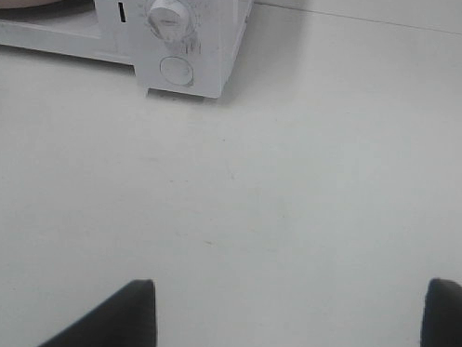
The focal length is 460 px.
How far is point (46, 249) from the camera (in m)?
0.397
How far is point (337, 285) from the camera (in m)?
0.403
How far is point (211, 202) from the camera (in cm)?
44.5
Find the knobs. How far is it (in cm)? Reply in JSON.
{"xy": [169, 15], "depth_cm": 42.7}
